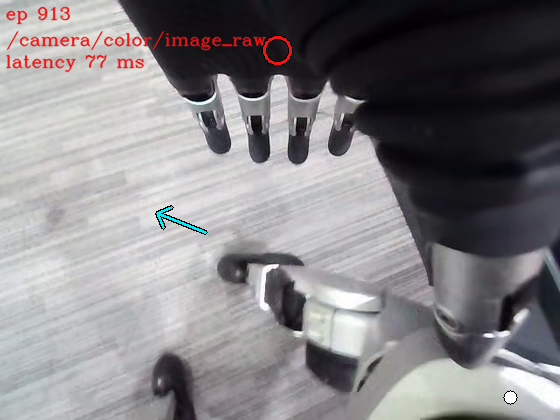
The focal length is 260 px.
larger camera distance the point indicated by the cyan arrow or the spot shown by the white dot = point indicated by the cyan arrow
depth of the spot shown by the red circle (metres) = 0.075
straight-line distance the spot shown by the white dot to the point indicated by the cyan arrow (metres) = 0.632
